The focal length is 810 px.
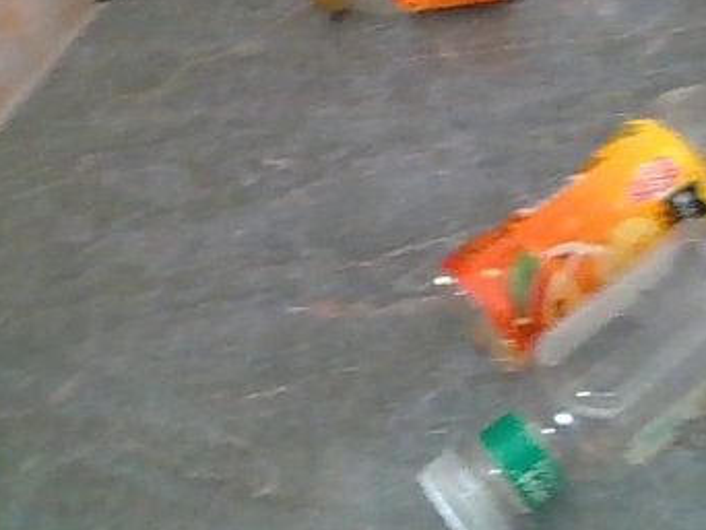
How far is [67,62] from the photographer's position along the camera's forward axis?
28.02 inches

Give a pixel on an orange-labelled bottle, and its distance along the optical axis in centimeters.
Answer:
[603,232], 35.7 centimeters

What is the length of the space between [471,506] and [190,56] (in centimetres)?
45.3

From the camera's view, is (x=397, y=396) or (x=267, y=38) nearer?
(x=397, y=396)

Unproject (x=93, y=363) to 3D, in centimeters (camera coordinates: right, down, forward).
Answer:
(-15.4, 5.8, 49.5)

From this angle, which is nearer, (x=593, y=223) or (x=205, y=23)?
(x=593, y=223)

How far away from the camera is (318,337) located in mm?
449

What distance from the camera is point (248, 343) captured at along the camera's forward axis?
1.519ft

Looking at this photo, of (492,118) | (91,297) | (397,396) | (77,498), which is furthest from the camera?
(91,297)

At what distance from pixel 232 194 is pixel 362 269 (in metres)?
0.122

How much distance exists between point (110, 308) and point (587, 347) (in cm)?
30.9

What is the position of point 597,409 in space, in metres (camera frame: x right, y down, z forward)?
(0.096, 0.056, 0.320)

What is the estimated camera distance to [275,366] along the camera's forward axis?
44.8 cm

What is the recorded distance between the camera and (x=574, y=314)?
34.2cm

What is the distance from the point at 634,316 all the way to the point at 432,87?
24.8 cm

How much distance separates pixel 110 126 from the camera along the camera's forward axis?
63.0cm

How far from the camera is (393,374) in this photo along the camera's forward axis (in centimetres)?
41.9

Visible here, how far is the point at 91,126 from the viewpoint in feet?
2.096
